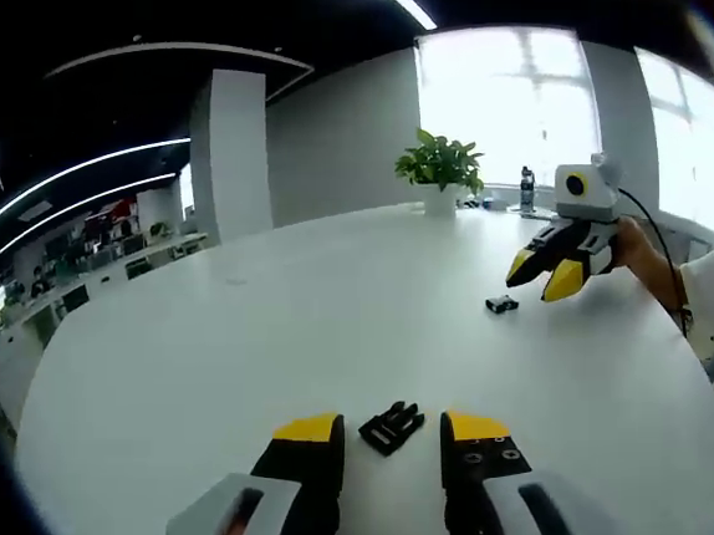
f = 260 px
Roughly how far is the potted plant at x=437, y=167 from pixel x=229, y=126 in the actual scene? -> Roughly 248.5 cm.
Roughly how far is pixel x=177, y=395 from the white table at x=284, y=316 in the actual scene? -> Roughly 13.3 cm.
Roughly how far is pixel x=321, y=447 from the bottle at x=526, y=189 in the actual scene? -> Roughly 142.2 cm.
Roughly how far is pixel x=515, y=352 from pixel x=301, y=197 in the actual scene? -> Roughly 348.8 cm.
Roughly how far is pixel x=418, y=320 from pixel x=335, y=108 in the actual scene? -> Roughly 320.0 cm.
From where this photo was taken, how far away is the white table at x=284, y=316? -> Somewhere near 25.1 cm.
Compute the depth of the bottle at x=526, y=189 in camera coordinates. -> It's about 110.0 cm away.
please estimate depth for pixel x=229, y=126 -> Around 233.6 cm.
